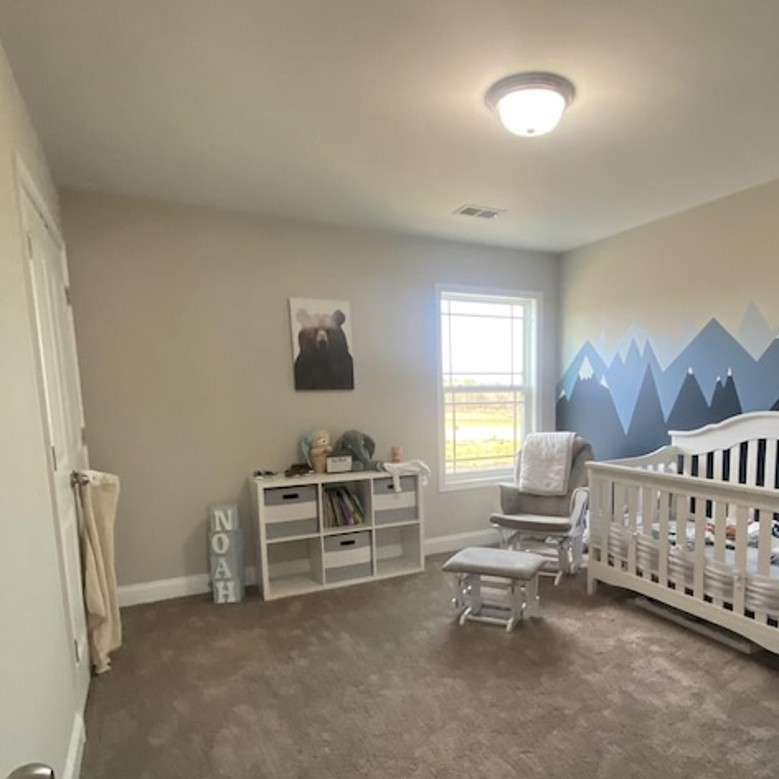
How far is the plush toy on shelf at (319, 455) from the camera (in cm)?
402.7
